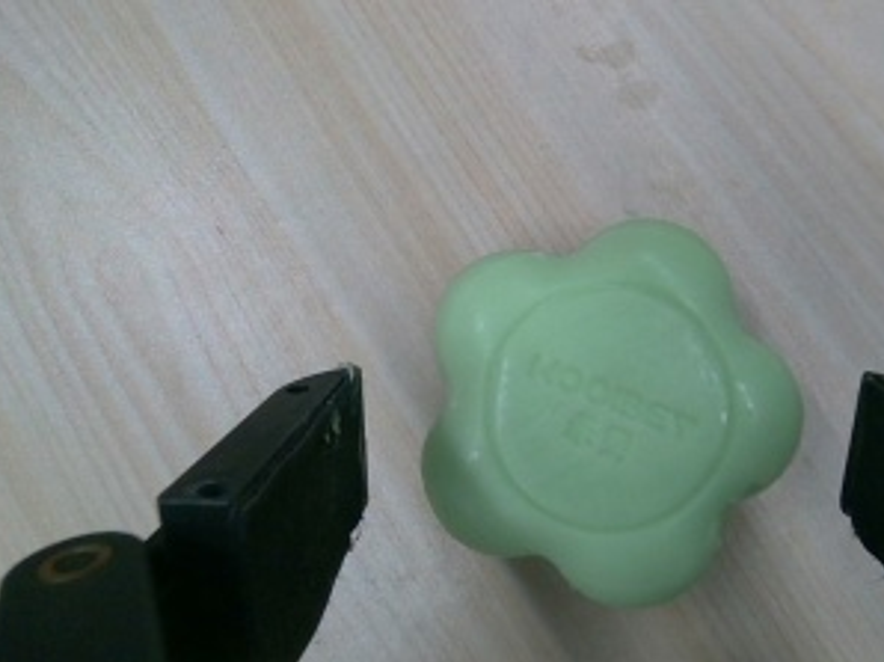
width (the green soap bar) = 59 millimetres.
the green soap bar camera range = 99 millimetres.
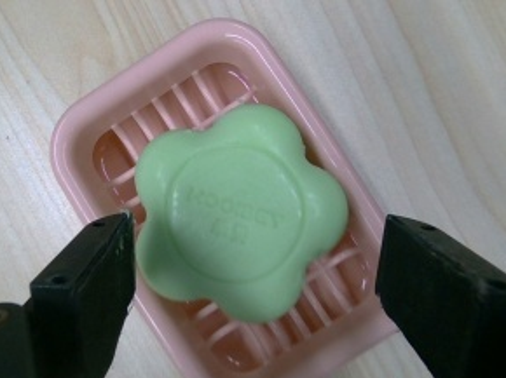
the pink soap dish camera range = 134 millimetres.
